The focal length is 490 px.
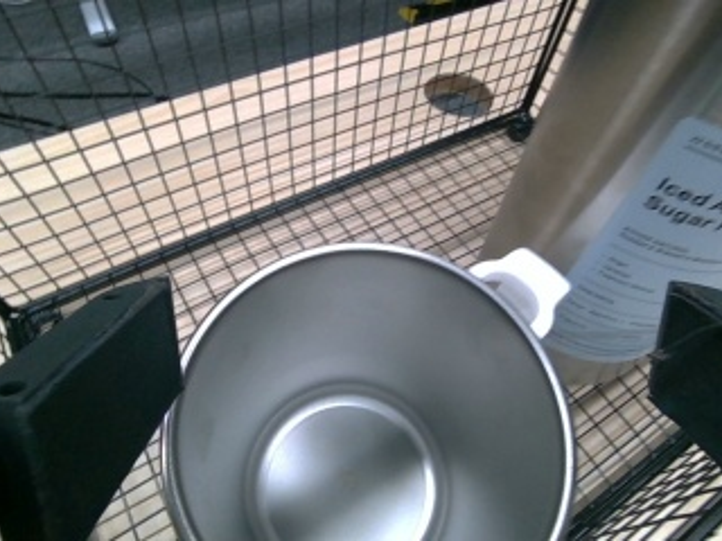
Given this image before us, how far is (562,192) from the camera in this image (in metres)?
0.153

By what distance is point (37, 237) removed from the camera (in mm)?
258

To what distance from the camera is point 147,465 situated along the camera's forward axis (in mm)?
198

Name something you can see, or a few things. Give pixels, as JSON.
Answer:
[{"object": "steel cup", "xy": [366, 395]}]

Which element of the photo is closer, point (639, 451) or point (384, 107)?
point (639, 451)

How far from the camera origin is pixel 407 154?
29.5 centimetres

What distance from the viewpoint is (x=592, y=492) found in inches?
7.85

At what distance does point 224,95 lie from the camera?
332 mm

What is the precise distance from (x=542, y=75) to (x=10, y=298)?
0.321 m

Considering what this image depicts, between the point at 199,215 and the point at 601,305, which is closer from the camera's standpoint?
the point at 601,305

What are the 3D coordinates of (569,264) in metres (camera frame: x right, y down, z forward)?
(0.070, -0.002, 0.162)

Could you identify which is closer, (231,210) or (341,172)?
(231,210)

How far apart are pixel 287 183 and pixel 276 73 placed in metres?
0.112

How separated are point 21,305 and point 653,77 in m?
0.261

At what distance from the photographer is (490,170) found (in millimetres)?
299

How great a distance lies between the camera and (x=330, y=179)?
11.43 inches

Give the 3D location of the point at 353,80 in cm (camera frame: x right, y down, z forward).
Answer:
(-0.6, -13.6, 35.0)

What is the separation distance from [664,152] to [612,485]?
0.476ft
